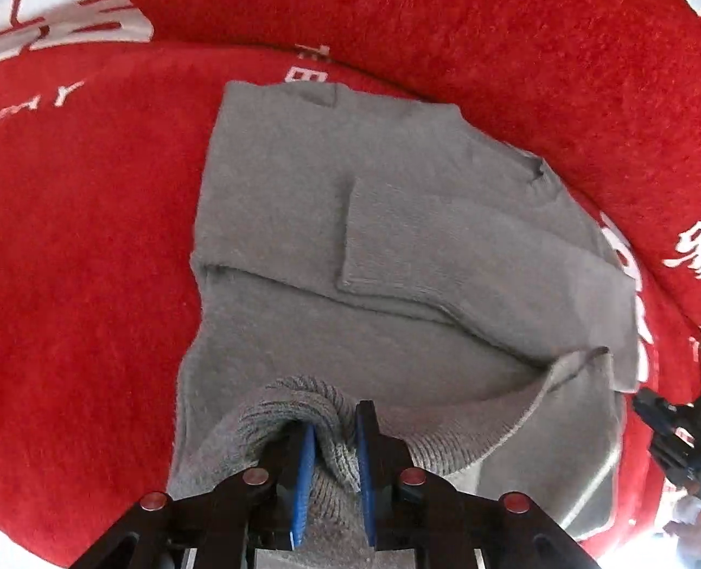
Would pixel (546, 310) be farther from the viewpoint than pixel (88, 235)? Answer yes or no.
yes
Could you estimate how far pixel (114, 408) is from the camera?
139 mm
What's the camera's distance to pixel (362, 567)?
101 mm
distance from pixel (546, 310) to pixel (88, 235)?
318 mm
